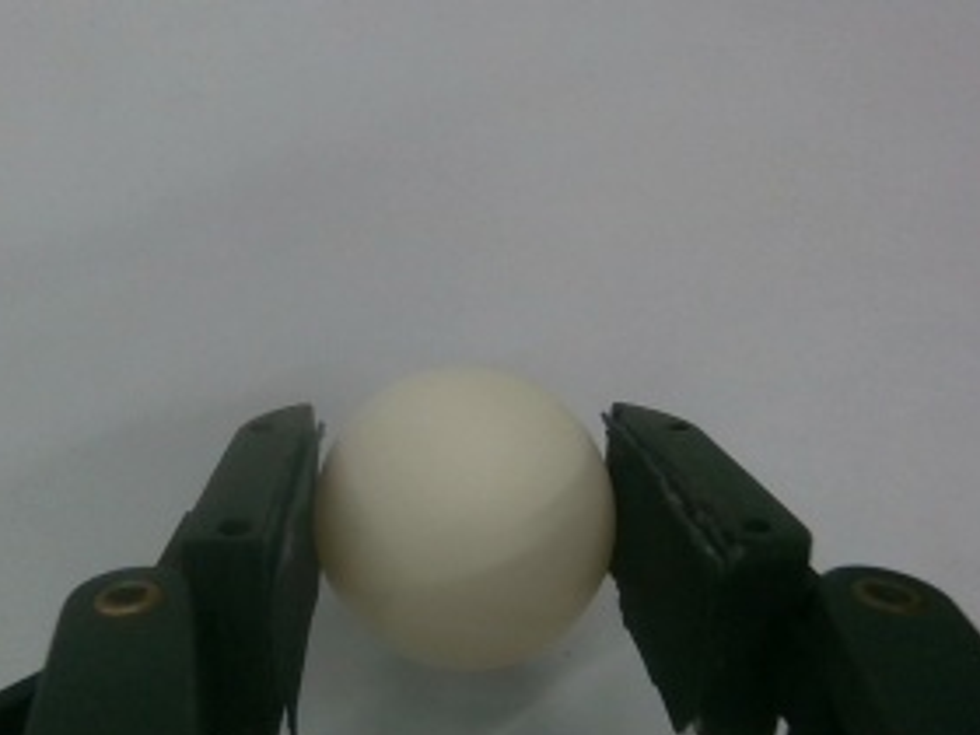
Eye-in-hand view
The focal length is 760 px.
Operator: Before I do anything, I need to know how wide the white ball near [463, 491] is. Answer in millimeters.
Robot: Somewhere near 36 mm.
